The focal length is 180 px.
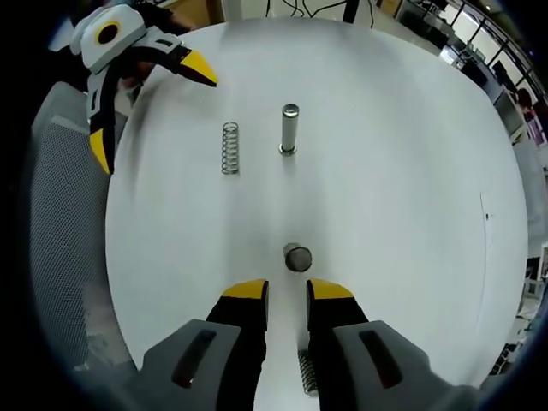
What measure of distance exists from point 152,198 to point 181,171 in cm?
4.4

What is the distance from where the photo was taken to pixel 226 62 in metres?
0.202

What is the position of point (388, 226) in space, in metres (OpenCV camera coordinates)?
(0.102, 0.024, 0.152)

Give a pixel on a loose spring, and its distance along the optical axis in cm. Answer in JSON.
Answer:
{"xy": [229, 145], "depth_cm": 16.8}

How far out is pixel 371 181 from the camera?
0.161 metres

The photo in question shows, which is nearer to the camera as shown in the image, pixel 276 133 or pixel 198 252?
pixel 198 252

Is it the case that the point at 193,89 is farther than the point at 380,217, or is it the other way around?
the point at 193,89

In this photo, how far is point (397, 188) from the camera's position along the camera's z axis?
0.160 meters

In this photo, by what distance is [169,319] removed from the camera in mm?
128

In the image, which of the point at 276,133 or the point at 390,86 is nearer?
the point at 276,133

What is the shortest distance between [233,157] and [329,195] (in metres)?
0.095

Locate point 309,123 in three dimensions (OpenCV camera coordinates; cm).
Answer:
(2.9, -8.1, 17.5)

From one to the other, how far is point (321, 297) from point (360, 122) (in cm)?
18.3

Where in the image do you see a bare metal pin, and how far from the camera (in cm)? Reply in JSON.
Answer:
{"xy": [290, 128], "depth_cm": 13.0}

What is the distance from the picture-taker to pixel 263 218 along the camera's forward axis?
0.501 ft

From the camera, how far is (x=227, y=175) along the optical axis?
0.161 metres

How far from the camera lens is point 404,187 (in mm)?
161

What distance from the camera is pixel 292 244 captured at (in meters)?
0.148

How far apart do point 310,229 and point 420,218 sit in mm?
126
